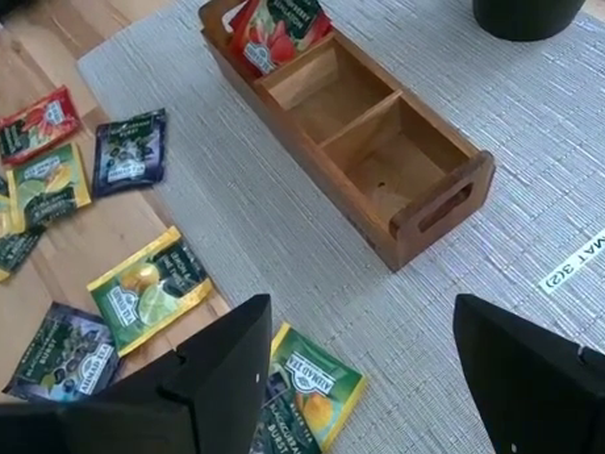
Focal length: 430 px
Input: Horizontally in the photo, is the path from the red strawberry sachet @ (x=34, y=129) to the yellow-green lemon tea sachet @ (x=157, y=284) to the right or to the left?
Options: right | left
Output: right
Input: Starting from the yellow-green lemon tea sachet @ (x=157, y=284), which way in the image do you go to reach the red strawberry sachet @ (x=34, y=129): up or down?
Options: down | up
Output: up
